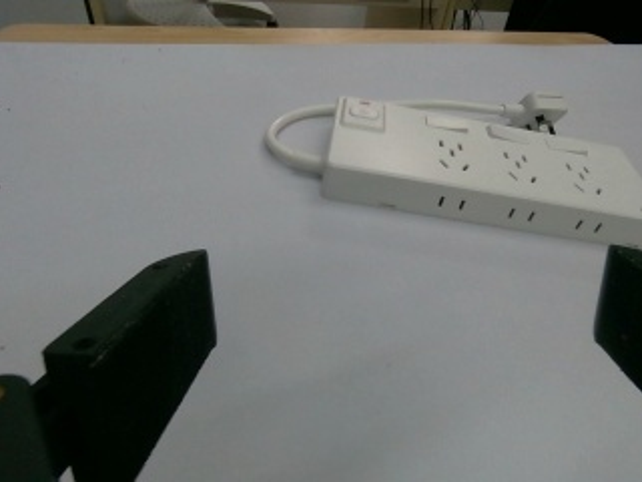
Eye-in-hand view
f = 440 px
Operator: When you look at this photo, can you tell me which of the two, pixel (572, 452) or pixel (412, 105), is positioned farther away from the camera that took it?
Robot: Pixel (412, 105) is further away.
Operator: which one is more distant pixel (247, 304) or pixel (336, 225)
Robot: Pixel (336, 225) is deeper.
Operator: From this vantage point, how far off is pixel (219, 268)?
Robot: Close to 21.7 cm.
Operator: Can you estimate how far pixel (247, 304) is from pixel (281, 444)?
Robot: Looks like 6.5 cm.
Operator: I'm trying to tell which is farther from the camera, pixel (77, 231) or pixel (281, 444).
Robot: My answer is pixel (77, 231).
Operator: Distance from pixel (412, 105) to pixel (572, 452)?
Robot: approx 24.9 cm
